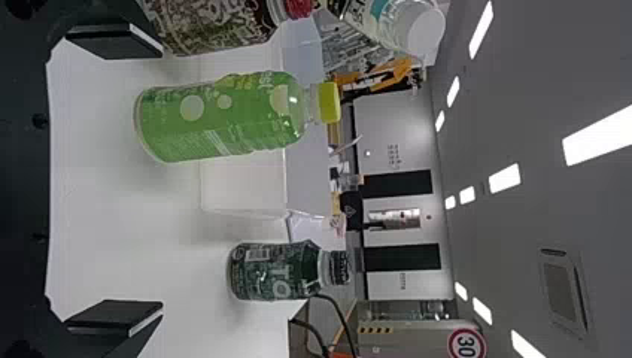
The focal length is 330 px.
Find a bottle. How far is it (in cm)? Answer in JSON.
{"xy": [242, 115], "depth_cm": 22.9}
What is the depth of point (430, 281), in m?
8.38
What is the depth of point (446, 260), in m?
8.32
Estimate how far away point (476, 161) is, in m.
6.14
